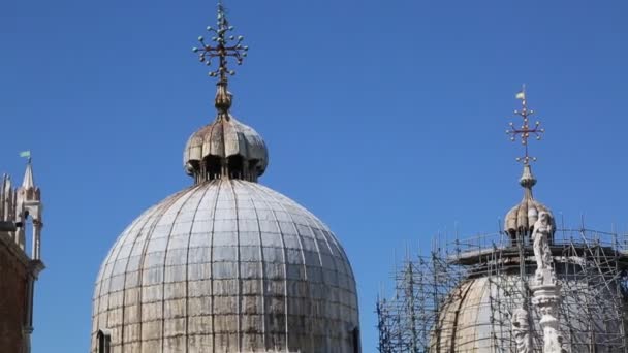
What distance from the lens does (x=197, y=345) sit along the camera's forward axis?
59750 mm

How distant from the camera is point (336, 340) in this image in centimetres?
6178

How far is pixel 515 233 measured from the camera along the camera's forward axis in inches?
2825

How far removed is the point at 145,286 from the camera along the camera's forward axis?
2421 inches

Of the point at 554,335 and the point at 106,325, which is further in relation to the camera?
the point at 106,325

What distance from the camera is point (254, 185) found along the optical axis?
6594cm

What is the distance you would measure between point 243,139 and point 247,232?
603 centimetres

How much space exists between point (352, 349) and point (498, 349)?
7.75m

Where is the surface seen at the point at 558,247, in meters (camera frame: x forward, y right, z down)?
(68.19, 11.68, 3.38)

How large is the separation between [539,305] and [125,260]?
29.7 meters

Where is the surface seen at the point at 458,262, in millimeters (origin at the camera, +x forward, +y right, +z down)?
(71875, 7261, 4346)

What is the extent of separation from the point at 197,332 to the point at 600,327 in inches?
765

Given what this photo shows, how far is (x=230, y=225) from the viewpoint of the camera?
62250 mm

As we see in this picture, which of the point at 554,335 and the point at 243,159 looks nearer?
the point at 554,335

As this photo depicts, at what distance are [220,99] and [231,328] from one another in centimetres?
1318

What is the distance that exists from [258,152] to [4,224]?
26.6 metres

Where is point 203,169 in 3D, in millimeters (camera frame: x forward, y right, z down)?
(66562, -5134, -313)

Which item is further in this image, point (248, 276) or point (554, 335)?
point (248, 276)

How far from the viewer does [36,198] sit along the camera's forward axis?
5284 cm

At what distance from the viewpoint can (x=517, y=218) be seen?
7169cm

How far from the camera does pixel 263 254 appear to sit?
61500 mm
